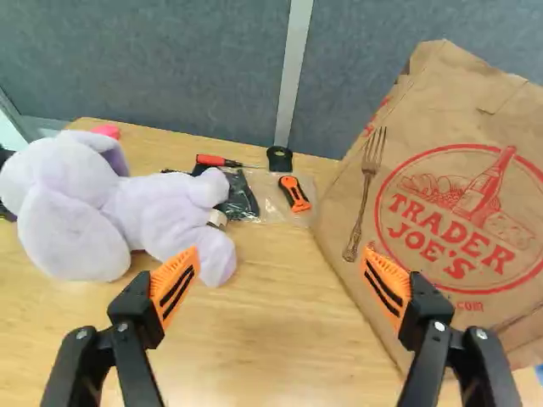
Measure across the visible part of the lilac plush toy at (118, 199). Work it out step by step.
Actual size ~ 20.2 cm
Edge pixels: (115, 279), (121, 149)
Size in pixels = sqrt((121 - 115)**2 + (279 - 149)**2) = 130 px
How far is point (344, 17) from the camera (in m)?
0.389
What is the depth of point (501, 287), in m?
0.215
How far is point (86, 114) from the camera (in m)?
0.612
